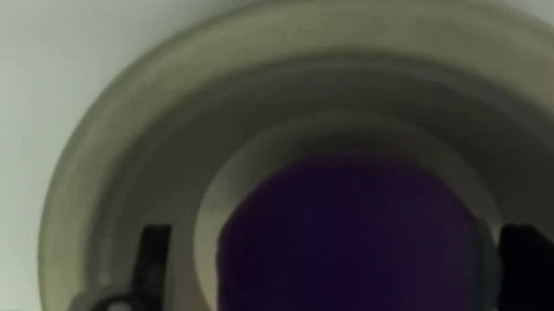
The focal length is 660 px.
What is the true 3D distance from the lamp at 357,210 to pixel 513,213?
I don't see any lamp in this image.
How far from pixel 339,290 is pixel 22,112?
Around 4.4 inches.
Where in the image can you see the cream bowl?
380,21
